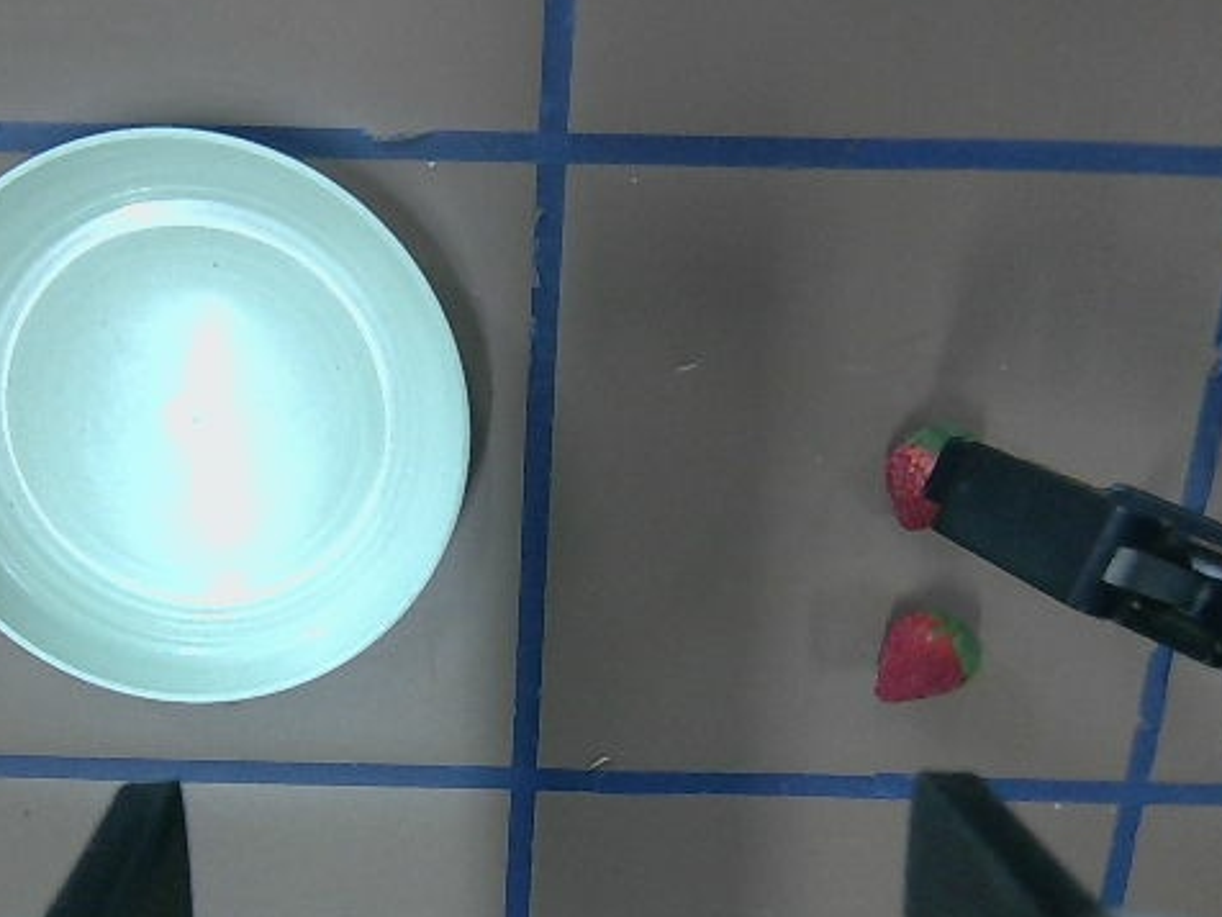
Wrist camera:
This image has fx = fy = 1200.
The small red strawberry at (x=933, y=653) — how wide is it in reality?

3.6 centimeters

